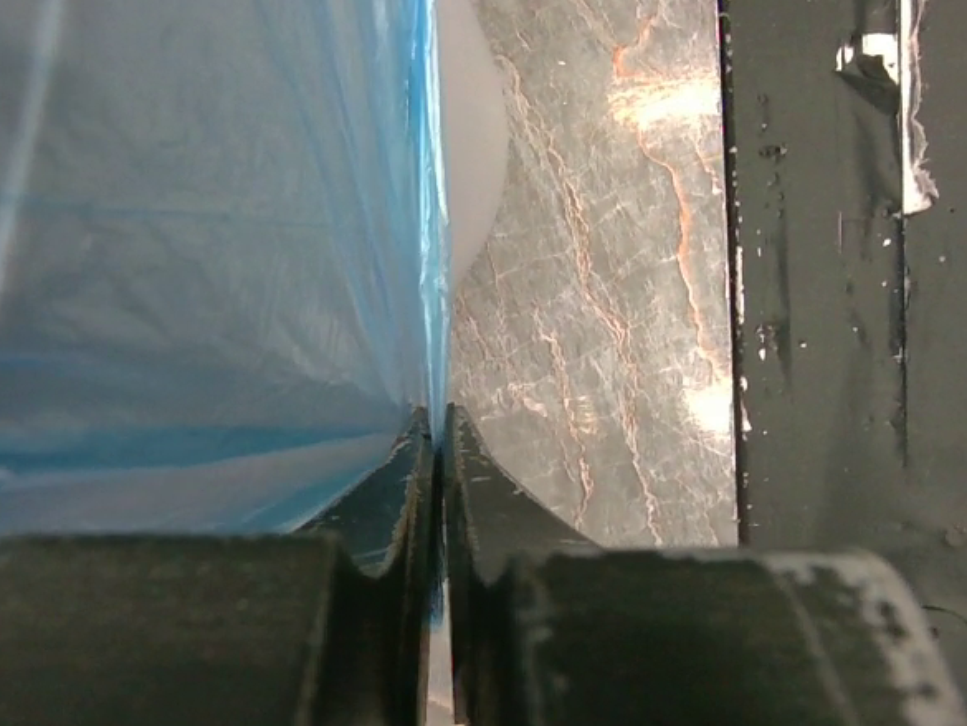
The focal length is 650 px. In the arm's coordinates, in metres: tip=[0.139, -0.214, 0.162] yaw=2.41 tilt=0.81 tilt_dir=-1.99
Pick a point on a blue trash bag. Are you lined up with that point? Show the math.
Blue trash bag: pixel (179, 324)
Going straight down, the gripper lands at: (544, 349)
Error right in the image ≈ -0.147 m
Error up in the image ≈ 0.011 m
Image right, in the arm's axes = (cos(yaw), sin(yaw)) = (cos(2.41), sin(2.41)) = (-0.744, 0.668)
Image up, in the arm's axes = (-sin(yaw), cos(yaw)) = (-0.668, -0.744)
Move = error right * image right + error up * image up = -0.147 * (-0.744, 0.668) + 0.011 * (-0.668, -0.744) = (0.102, -0.106) m
Goal = tip + move = (0.139, -0.214) + (0.102, -0.106) = (0.241, -0.320) m
Length of the move = sqrt(0.102^2 + (-0.106)^2) = 0.147 m
Lined up (within 0.02 m)? 0.147 >= 0.02, so no
